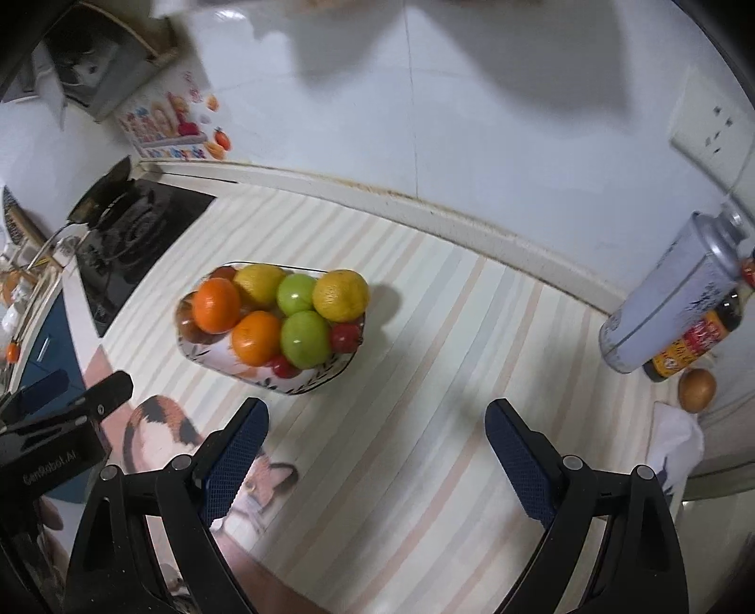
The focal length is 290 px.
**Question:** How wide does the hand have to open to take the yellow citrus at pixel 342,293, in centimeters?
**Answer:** 5.8 cm

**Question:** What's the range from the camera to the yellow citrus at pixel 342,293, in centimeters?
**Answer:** 28.2 cm

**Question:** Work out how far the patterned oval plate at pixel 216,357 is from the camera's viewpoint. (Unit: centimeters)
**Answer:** 33.2 cm

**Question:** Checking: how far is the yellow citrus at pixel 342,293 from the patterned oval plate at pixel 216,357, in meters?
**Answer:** 0.192 m

